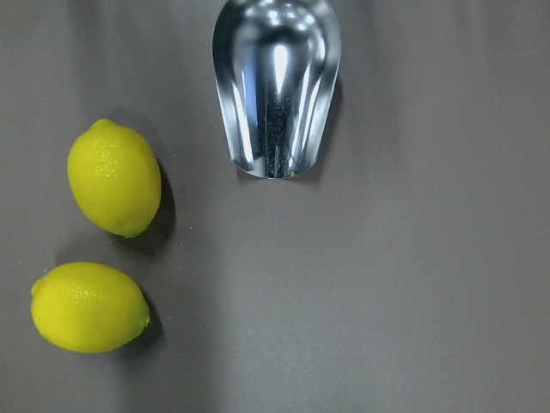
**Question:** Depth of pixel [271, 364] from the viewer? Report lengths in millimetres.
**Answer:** Approximately 353 millimetres

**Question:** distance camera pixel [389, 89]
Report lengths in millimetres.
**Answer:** Approximately 339 millimetres

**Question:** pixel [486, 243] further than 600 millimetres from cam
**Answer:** No

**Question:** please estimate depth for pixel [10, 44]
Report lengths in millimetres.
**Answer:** Approximately 348 millimetres

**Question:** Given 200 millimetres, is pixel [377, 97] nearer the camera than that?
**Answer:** No

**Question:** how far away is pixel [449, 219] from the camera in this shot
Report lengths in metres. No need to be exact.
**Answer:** Approximately 0.34 metres

